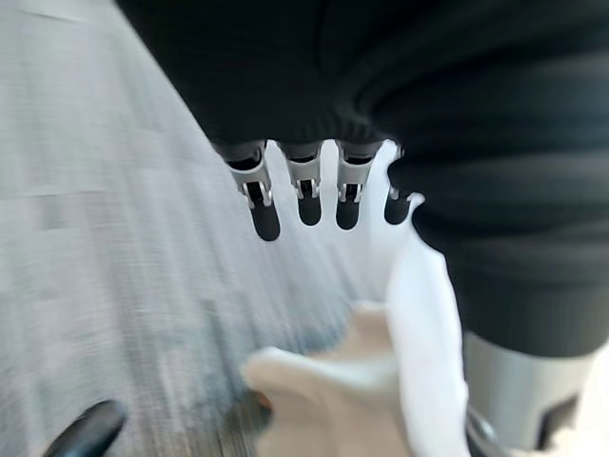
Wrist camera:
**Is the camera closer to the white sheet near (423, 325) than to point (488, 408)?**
no

